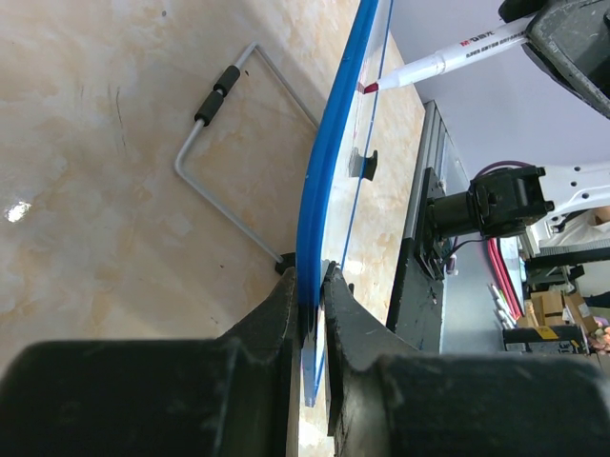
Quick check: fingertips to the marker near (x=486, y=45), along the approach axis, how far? roughly 3.2 inches
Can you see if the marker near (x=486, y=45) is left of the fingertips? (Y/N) N
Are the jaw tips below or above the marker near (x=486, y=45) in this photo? below
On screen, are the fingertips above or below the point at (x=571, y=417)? above
